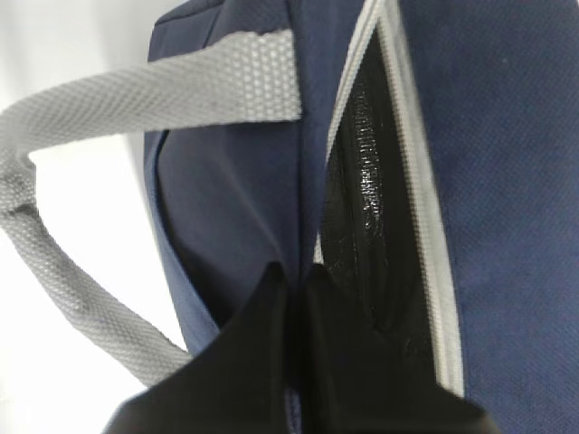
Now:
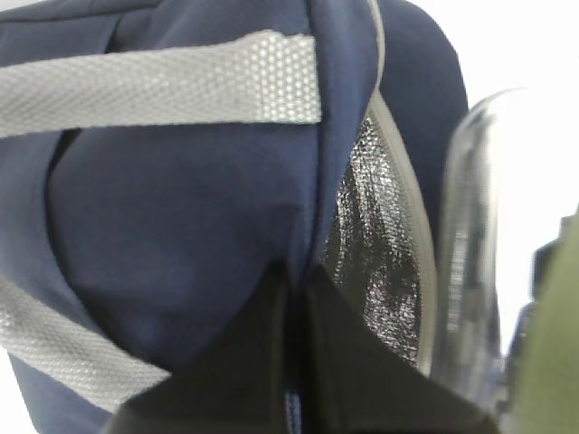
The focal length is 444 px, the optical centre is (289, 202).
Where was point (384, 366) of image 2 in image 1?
on the gripper
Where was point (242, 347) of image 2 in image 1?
on the gripper
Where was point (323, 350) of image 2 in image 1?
on the gripper
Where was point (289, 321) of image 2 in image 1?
on the gripper
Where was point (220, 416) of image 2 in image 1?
on the gripper
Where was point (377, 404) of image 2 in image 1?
on the gripper
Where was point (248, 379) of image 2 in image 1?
on the gripper
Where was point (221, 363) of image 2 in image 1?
on the gripper
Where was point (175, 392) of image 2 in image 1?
on the gripper
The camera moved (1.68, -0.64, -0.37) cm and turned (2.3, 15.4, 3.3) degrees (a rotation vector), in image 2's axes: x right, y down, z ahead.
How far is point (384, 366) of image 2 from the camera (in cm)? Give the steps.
Match in image 1: it moves with the camera, so can't triangulate
Estimated depth ~ 7.1 cm
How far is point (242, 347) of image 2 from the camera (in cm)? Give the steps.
Match in image 1: it moves with the camera, so can't triangulate
Estimated depth ~ 7.6 cm
